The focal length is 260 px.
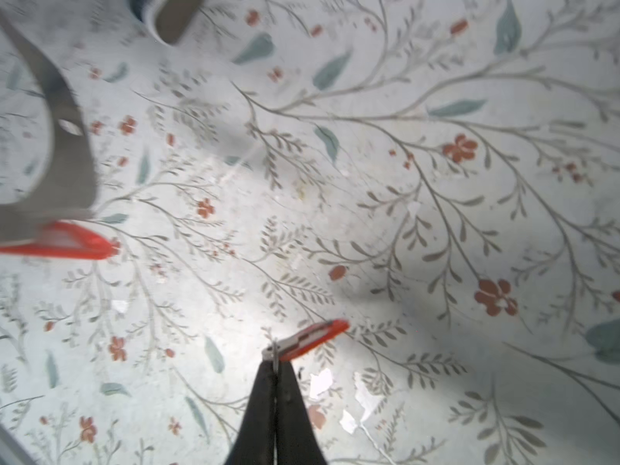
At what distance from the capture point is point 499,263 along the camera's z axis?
0.149 meters

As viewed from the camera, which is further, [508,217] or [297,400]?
[508,217]

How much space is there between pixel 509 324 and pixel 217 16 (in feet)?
0.883

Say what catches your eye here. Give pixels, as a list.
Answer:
- keyring (67, 161)

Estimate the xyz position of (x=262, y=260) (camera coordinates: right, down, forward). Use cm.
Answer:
(-3.3, 1.8, 17.1)

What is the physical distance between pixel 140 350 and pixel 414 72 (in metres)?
0.256

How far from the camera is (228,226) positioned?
0.177 metres

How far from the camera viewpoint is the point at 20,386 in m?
0.199

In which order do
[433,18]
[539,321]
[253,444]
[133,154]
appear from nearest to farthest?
[253,444], [539,321], [433,18], [133,154]

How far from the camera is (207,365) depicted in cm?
17.2

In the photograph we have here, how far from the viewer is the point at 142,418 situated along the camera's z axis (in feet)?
0.580

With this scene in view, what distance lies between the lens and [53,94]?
221 mm

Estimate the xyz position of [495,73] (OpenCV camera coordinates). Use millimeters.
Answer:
(101, -82, 157)

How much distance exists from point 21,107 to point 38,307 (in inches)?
7.59

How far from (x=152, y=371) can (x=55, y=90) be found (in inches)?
10.38

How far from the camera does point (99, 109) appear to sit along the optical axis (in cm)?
20.8

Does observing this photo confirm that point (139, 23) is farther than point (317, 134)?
Yes

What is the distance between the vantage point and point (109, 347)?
0.186 metres
